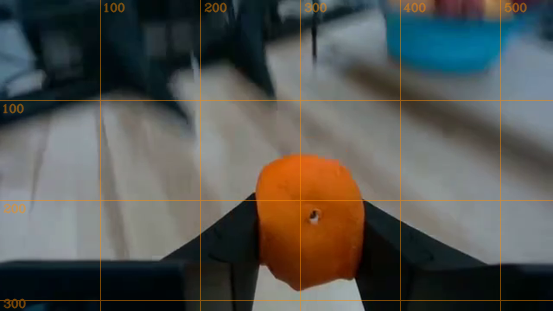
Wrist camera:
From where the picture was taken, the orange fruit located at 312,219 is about 80 millimeters away.
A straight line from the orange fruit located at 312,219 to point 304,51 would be 487 millimeters long.
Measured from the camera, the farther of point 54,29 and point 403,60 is point 403,60.
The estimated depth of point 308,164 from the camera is 89 millimeters.
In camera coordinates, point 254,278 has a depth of 87 millimeters.
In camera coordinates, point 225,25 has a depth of 218 millimeters.
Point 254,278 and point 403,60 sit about 372 millimeters from each other.
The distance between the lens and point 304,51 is 516 millimeters.
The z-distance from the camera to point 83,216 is 282 millimeters.
